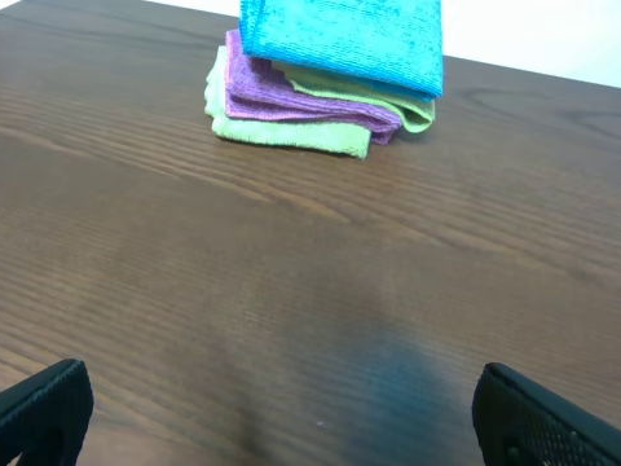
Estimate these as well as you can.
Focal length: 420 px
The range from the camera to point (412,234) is 31.9 centimeters.
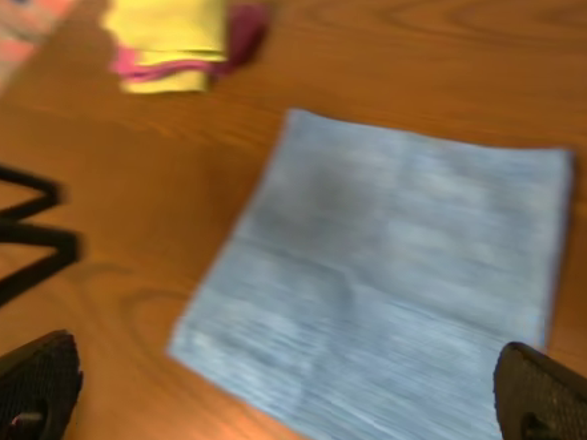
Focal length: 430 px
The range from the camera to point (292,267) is 42.0 centimeters.
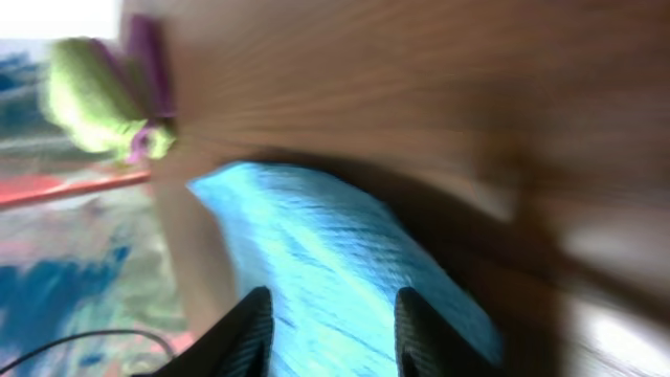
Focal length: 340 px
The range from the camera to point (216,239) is 38.9 centimeters.
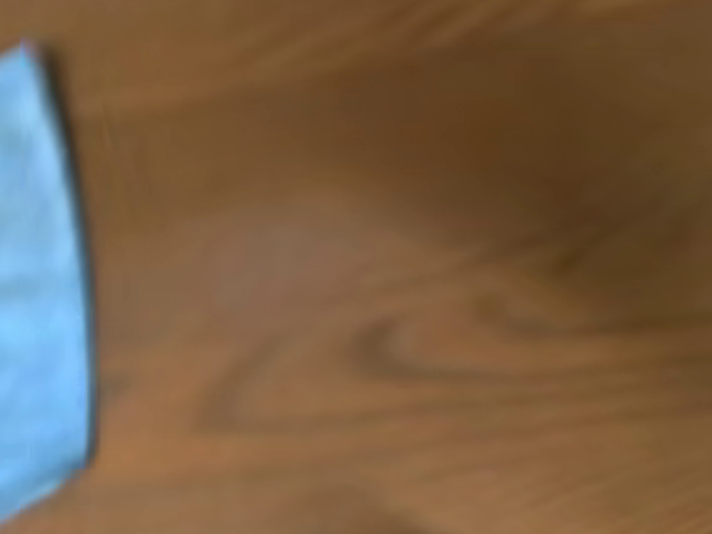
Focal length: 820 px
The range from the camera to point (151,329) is 48.9 centimeters.
